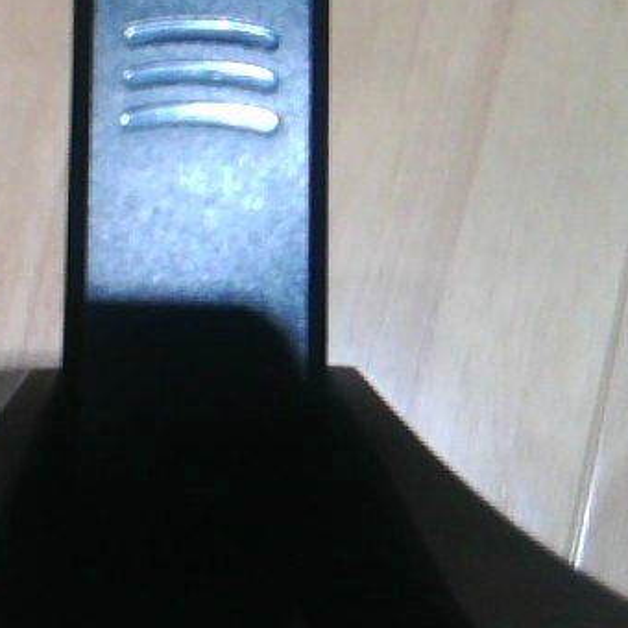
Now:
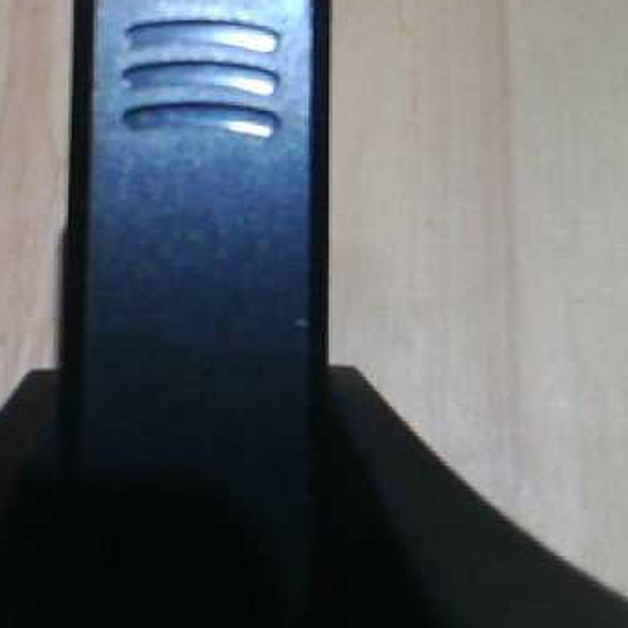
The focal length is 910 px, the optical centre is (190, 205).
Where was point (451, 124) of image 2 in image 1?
[419, 194]
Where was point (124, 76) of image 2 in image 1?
moved
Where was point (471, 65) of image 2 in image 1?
[447, 147]
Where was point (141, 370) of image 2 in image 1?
moved
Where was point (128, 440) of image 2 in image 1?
moved
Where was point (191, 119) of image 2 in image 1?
moved
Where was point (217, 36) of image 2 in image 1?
moved
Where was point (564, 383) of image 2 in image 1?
[453, 412]
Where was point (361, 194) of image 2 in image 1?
[334, 239]
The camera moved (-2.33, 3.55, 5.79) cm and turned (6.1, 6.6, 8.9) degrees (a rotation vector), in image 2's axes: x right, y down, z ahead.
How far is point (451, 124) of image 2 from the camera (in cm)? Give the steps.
Match in image 1: (419, 194)
Lens distortion: small
With the camera's turn undone = (419, 194) rotated by (-6.1, -6.6, -8.9) degrees = (314, 263)
Disparity in y = 263 − 124 = 139 px
Pixels from centre = 263 − 205 = 58 px
Depth = (focal length × move down − pixels from centre × move ahead) ÷ disparity = (910 × 3.55 − 58 × 5.79) ÷ 139 = (3230.5 − 335.82) ÷ 139 = 2894.68 ÷ 139 = 20.8 cm
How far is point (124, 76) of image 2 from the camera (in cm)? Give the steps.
Match in image 1: it moved, so can't triangulate
Depth by eye ≈ 10.1 cm
